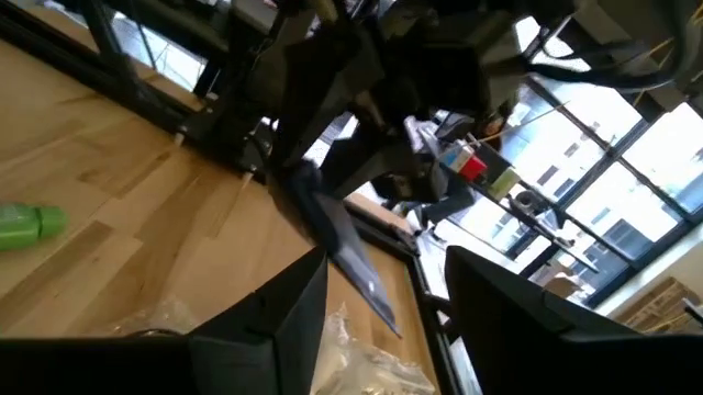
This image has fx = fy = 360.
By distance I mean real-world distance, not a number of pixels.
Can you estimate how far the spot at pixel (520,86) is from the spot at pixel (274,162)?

roughly 0.148 meters

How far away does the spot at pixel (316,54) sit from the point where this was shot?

roughly 0.192 meters

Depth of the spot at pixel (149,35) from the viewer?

roughly 0.766 meters

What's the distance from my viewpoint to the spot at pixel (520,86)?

roughly 0.208 meters

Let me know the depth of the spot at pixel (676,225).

roughly 4.044 meters

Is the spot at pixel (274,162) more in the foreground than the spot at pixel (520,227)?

yes

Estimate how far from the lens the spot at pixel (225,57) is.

roughly 0.844 meters

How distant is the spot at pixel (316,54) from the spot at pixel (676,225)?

roughly 5.328 meters

